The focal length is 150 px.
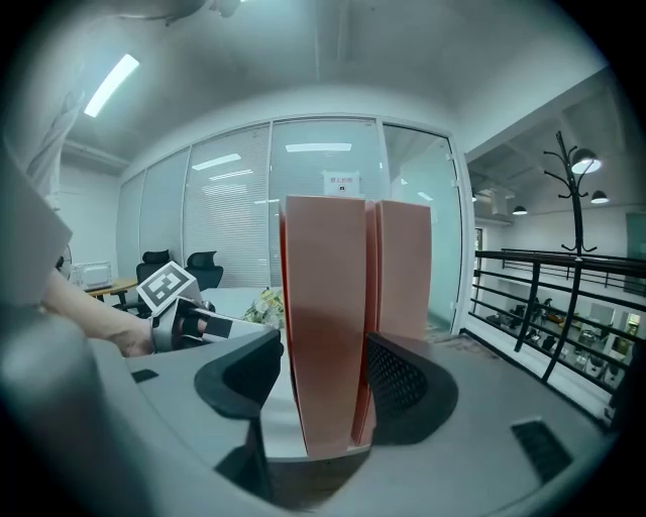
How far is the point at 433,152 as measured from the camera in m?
1.348

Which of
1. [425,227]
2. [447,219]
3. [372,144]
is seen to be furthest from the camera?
[447,219]

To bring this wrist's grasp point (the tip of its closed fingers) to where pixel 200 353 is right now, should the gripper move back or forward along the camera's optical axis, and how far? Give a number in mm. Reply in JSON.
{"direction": "back", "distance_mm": 57}

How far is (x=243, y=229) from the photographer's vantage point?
54.05 inches

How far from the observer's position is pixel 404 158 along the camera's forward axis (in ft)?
4.478

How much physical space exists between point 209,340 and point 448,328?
2.246 metres

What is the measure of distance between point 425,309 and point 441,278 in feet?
6.674

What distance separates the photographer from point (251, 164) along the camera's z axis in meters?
1.319

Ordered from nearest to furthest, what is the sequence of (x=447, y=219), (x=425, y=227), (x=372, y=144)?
1. (x=425, y=227)
2. (x=372, y=144)
3. (x=447, y=219)

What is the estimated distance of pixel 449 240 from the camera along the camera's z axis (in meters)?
1.461

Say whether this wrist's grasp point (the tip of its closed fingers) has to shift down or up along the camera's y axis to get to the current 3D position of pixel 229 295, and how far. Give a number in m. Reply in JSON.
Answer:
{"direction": "down", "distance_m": 0.184}

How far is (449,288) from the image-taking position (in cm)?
146.8

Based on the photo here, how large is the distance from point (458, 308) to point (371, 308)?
202.3cm

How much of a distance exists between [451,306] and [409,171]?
5.316 feet

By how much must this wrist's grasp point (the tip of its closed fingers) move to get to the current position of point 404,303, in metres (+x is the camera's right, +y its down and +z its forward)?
(0.077, -0.015, 0.009)

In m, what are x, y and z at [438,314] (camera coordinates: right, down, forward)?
(1.494, 0.720, 1.587)

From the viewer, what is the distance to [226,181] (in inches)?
52.84

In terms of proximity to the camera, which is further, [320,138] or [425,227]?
[320,138]

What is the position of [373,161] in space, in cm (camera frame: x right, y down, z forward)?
(51.1, -93.0, 127.8)

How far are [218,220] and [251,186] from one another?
494 millimetres

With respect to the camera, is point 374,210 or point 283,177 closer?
point 374,210

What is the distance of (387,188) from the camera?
4.208 feet

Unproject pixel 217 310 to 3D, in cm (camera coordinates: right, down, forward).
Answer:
(-49.5, 25.3, 63.0)

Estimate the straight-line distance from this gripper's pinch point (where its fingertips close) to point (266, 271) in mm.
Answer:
1380

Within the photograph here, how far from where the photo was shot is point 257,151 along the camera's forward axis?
1307 millimetres

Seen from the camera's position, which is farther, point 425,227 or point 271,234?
point 271,234

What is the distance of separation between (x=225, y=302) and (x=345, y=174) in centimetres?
137.7
